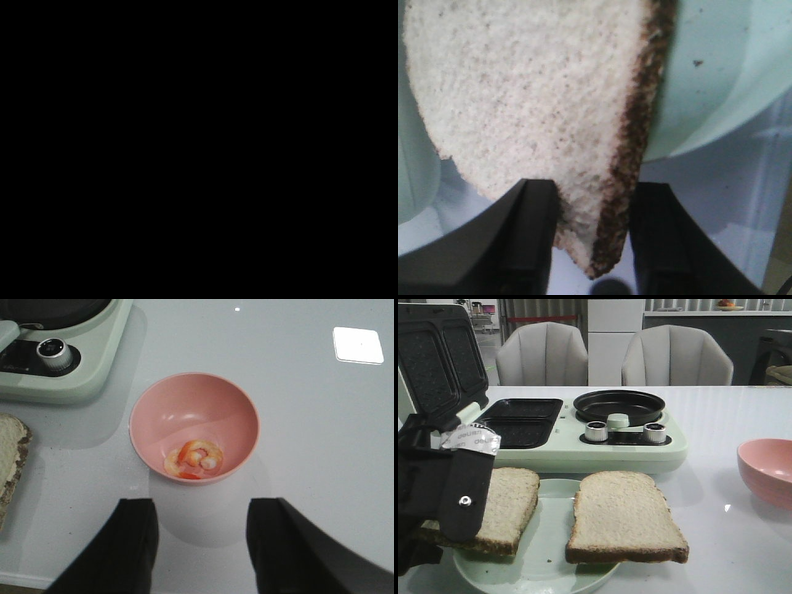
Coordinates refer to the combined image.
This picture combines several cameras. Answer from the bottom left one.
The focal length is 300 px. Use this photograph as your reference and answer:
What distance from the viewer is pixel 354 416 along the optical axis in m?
0.388

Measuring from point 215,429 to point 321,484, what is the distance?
5.26 inches

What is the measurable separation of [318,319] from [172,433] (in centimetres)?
31.3

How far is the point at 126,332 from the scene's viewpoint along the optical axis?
45.8 cm

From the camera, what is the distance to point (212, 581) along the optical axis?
0.290 meters

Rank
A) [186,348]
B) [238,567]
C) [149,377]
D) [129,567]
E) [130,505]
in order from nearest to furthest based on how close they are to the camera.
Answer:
[129,567] < [130,505] < [238,567] < [149,377] < [186,348]

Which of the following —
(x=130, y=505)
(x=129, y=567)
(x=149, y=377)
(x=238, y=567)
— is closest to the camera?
(x=129, y=567)

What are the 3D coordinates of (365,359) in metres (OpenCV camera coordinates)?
(0.243, -0.114, 0.438)

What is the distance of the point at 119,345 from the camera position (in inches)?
17.48

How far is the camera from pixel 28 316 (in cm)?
36.1

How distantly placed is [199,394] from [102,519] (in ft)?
0.571

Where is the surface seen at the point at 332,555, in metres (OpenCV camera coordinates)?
(0.033, 0.028, 0.073)

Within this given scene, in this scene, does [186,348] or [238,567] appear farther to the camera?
[186,348]

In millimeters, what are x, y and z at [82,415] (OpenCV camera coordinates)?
(-141, -30, 382)

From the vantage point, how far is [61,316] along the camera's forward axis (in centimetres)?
36.2

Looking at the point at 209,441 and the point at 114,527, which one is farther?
the point at 209,441

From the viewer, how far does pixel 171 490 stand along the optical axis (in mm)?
335

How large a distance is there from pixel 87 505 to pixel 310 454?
0.258 m

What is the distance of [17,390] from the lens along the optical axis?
0.334 metres

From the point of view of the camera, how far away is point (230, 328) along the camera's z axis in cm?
46.8

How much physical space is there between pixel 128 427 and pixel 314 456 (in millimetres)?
227

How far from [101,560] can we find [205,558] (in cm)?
24.3

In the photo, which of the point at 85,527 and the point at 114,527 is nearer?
the point at 114,527
